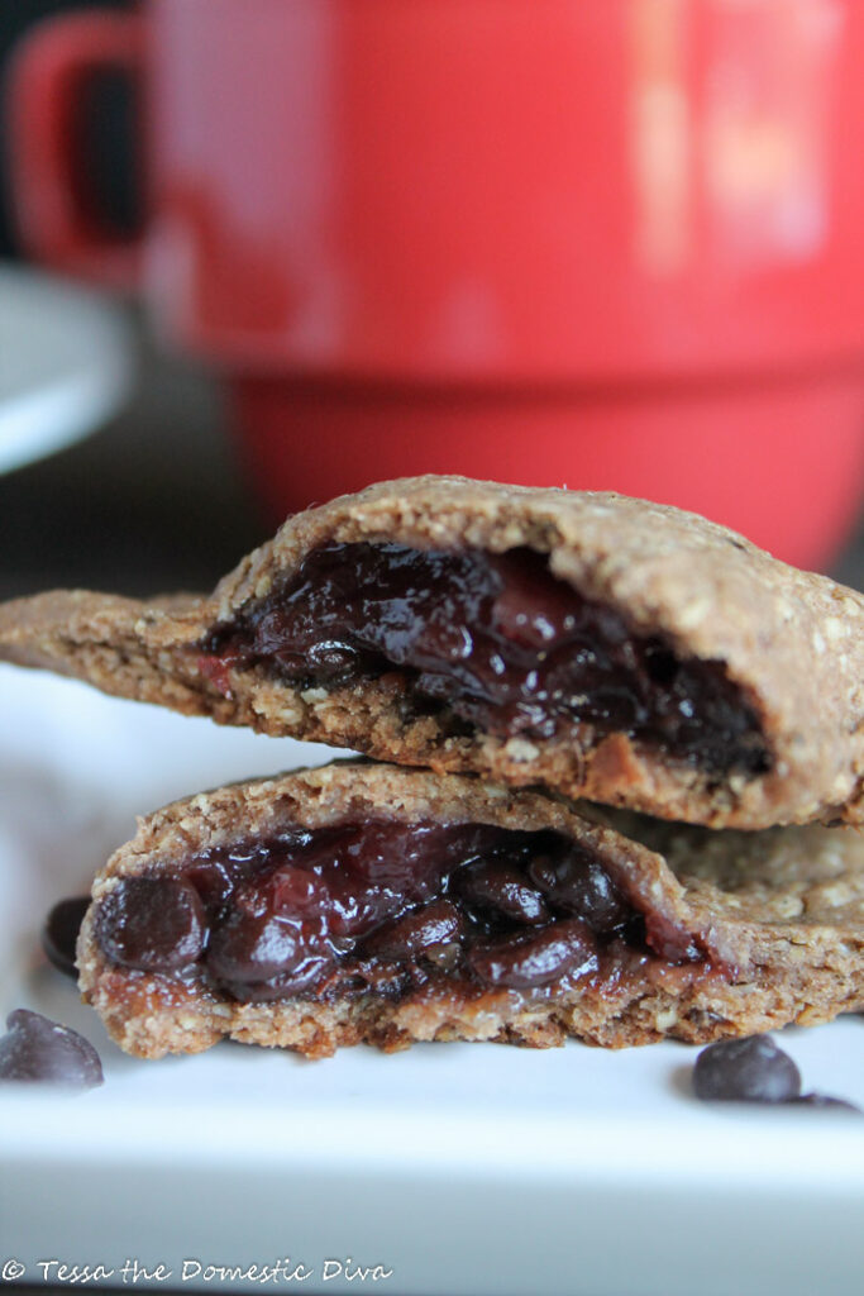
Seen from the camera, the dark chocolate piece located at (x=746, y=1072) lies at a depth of 16.4 cm.
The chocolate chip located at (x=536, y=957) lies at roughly 17.5 cm from the camera.
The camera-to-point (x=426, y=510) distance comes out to 17.0 cm.
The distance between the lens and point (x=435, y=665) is 17.4 cm.
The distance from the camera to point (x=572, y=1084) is 17.0 cm.
